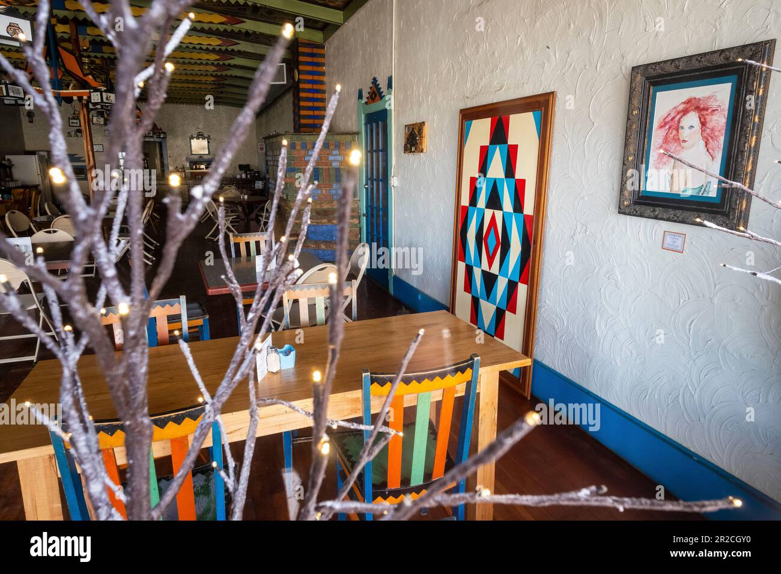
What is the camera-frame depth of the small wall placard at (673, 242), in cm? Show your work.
Edges: (662, 239), (685, 243)
True size parallel to the image plane ≈ 11.4 cm
Apparent size = √((685 - 662)² + (243 - 239)²) = 23 px
Focal length ≈ 480 px
Depth = focal length · true size / apparent size = 480 · 11.4 / 23 = 237.9 cm
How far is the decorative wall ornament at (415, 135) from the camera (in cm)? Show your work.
Edges: (415, 122), (415, 153)
True size parallel to the image plane ≈ 32.1 cm
Apparent size = 153 - 122 = 31 px
Depth = focal length · true size / apparent size = 480 · 32.1 / 31 = 497.0 cm
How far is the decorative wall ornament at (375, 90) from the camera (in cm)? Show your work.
Edges: (376, 77), (367, 104)
True size parallel to the image plane ≈ 35.8 cm
Apparent size = √((376 - 367)² + (104 - 77)²) = 28 px
Depth = focal length · true size / apparent size = 480 · 35.8 / 28 = 613.7 cm
